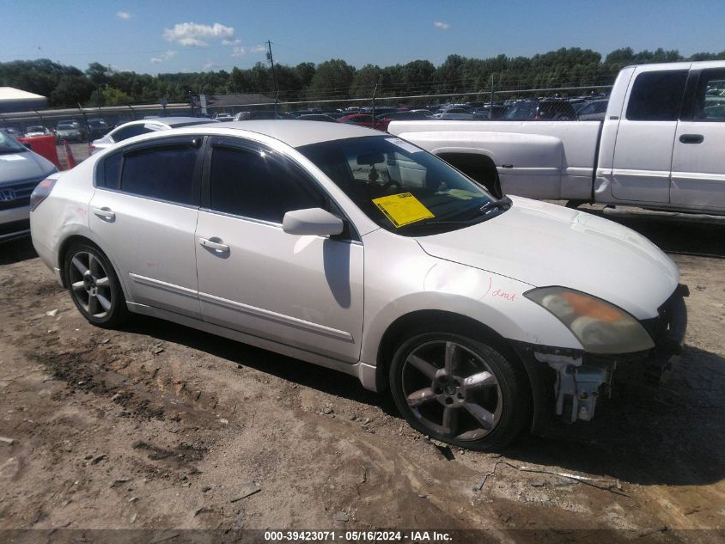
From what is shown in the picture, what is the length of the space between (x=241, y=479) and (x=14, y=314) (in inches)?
133

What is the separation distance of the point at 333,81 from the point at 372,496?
55825 mm

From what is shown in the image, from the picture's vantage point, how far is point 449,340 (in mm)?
2534

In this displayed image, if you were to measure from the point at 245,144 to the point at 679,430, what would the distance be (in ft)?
9.65

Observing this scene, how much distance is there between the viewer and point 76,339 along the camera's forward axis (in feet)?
13.5

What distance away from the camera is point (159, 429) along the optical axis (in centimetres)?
295

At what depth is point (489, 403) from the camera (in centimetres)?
259

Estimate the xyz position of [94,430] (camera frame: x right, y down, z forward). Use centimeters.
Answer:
(-150, 88, 295)

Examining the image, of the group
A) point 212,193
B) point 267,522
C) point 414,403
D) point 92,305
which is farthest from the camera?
point 92,305

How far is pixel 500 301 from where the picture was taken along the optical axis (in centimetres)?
237

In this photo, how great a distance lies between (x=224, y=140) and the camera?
11.0 ft

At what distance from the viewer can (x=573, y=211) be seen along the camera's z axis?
143 inches

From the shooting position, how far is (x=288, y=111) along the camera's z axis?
25.2 m

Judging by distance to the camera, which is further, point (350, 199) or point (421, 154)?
point (421, 154)

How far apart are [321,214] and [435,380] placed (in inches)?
40.4

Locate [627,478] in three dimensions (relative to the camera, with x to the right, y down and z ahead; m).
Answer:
(1.24, 0.97, 2.48)

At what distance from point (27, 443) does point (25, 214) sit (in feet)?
15.3

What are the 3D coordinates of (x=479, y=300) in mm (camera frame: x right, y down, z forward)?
(530, 128, 2391)

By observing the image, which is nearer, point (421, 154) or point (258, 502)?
point (258, 502)

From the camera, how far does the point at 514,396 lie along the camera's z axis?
7.92 feet

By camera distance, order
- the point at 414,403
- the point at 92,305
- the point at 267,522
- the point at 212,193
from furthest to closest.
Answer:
1. the point at 92,305
2. the point at 212,193
3. the point at 414,403
4. the point at 267,522

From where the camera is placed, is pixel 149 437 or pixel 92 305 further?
pixel 92 305

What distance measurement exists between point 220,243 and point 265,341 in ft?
2.15
